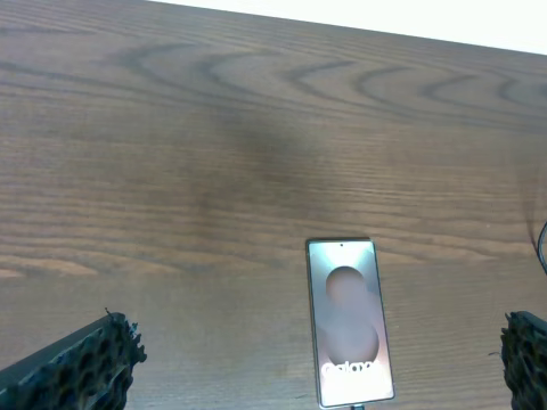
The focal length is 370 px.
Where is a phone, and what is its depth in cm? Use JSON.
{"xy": [354, 379], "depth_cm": 35.9}
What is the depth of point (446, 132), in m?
0.51
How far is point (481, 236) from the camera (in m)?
0.47
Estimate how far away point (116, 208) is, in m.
0.37
